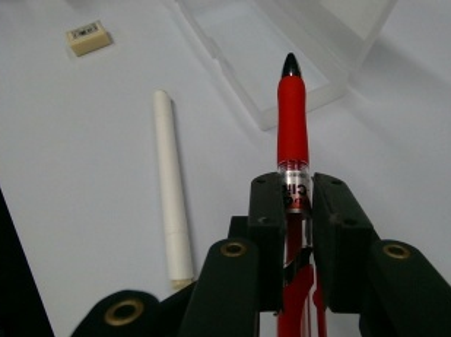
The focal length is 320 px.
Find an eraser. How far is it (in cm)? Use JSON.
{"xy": [89, 38], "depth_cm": 28.0}
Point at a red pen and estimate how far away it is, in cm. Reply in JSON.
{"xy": [292, 320], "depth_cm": 8.2}
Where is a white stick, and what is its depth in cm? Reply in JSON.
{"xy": [172, 200], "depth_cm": 19.0}
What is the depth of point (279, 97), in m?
0.11
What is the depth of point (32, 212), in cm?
20.2
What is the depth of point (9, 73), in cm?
28.0
